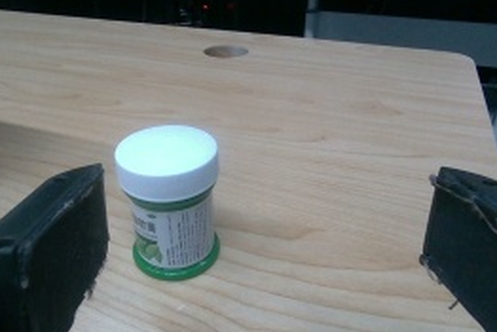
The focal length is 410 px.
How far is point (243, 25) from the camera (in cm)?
175.4
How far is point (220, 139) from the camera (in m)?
0.283
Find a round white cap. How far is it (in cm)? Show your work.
Pixel: (165, 156)
Opposite edges: (116, 164), (217, 164)
Apparent size = 217 − 116 = 101 px
Physical size ≈ 3.8 cm
Depth = focal length × physical size / apparent size = 410 × 3.8 / 101 = 15.4 cm
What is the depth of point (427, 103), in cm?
33.3
